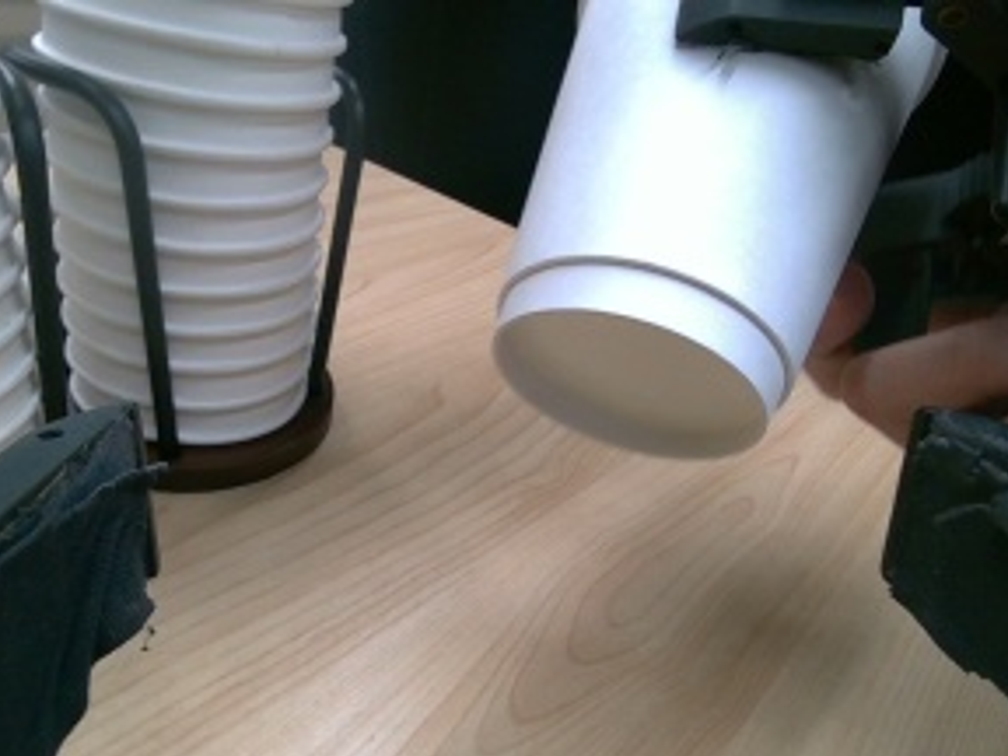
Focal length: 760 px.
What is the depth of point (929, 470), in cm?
8.2
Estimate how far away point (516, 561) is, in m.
0.26
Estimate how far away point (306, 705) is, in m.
0.20
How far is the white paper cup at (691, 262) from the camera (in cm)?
15.3
